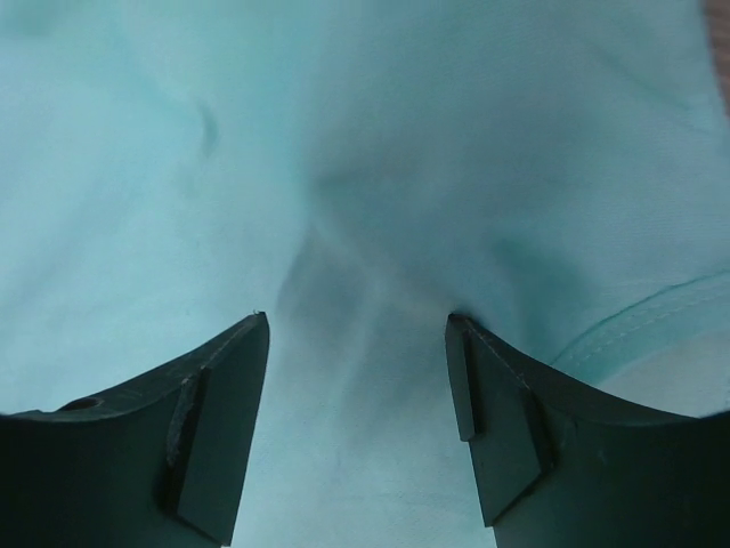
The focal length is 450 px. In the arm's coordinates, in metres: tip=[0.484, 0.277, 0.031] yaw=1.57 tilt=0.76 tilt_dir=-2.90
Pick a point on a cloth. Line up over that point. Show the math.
Cloth: at (358, 170)
Where the gripper would land: (360, 324)
Gap right in the image ~ 0.000 m
Gap up in the image ~ 0.051 m
Image right, in the arm's axes = (cos(yaw), sin(yaw)) = (cos(1.57), sin(1.57)) = (0.001, 1.000)
Image up, in the arm's axes = (-sin(yaw), cos(yaw)) = (-1.000, 0.001)
Move = gap right * image right + gap up * image up = 0.000 * (0.001, 1.000) + 0.051 * (-1.000, 0.001) = (-0.051, 0.000) m
Target = tip + move = (0.484, 0.277) + (-0.051, 0.000) = (0.433, 0.277) m
Length of the move = sqrt((-0.051)**2 + 0.000**2) = 0.051 m
Lined up to begin with (within 0.02 m)? 0.051 >= 0.02, so no
